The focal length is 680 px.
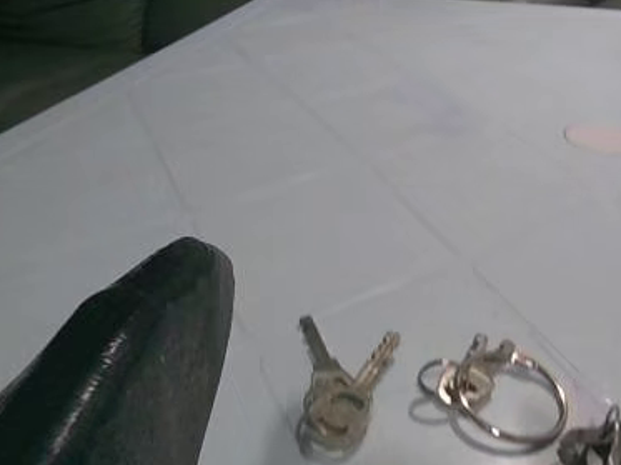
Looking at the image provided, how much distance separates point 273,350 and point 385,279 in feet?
0.217

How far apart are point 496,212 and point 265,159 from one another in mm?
146

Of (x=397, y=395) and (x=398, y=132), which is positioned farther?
(x=398, y=132)

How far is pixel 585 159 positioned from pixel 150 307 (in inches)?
15.08

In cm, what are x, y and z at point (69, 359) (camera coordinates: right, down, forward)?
(-2.3, 1.2, 6.9)

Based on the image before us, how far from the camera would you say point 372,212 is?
35.8cm

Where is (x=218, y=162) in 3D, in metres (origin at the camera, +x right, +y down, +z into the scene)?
(-0.054, -0.042, 0.417)

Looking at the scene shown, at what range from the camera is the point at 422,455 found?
0.219m

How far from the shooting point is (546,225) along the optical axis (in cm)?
33.9

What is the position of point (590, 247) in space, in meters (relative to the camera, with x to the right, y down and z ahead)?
(0.136, 0.007, 0.319)

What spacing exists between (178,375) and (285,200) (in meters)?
0.293

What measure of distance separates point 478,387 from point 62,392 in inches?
7.69

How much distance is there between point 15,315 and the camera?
0.966 feet

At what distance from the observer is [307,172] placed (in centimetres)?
40.3

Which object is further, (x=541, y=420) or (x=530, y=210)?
(x=530, y=210)

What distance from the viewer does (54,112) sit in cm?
49.4

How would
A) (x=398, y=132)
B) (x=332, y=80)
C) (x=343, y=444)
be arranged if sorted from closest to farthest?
(x=343, y=444)
(x=398, y=132)
(x=332, y=80)

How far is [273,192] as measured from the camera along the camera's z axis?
0.381 m

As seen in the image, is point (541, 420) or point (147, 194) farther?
point (147, 194)

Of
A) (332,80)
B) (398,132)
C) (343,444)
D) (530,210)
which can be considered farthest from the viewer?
(332,80)

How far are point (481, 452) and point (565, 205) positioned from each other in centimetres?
18.4

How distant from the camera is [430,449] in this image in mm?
221

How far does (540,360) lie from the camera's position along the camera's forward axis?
251mm
